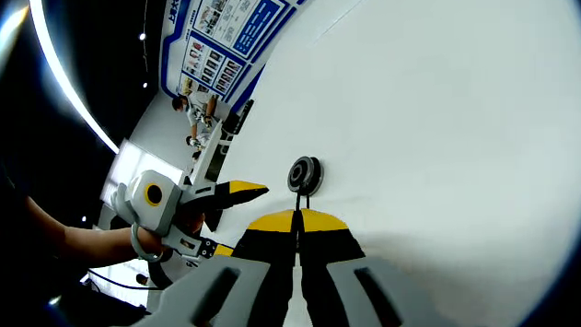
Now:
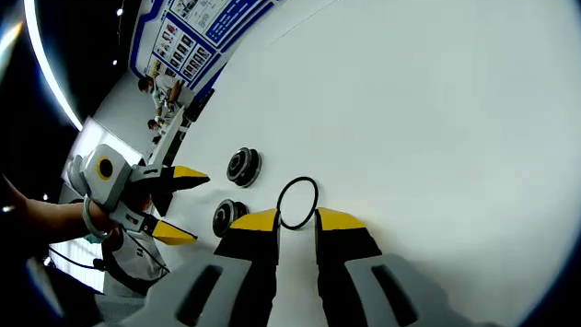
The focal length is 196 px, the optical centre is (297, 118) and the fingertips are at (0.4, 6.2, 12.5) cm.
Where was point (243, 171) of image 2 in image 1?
[307, 181]
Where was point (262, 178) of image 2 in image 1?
[326, 185]
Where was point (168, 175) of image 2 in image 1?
[223, 191]
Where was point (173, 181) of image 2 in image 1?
[229, 197]
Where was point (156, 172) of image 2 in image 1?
[209, 190]
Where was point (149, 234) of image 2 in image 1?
[208, 258]
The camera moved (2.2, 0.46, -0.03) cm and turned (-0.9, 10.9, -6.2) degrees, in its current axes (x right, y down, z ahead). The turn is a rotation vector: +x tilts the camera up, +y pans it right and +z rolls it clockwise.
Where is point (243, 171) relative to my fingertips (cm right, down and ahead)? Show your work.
Match in image 1: (307, 181)
Lens distortion: too large to triangulate
Depth by eye ≈ 18.8 cm
Right of the camera ≈ -5.5 cm
Down from the camera ≈ 5.4 cm
From the fingertips = (right, down, depth) - fingertips = (-5.5, 5.4, 18.8) - (0.4, 6.2, 12.5) = (-5.9, -0.8, 6.3) cm
Between the fingers? no
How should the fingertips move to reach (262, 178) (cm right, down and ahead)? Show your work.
Match in image 1: (326, 185)
Lens distortion: too large to triangulate
Depth by eye ≈ 18.9 cm
Right of the camera ≈ -3.5 cm
Down from the camera ≈ 6.0 cm
From the fingertips = (right, down, depth) - fingertips = (-3.5, 6.0, 18.9) - (0.4, 6.2, 12.5) = (-3.9, -0.2, 6.4) cm
Between the fingers? no
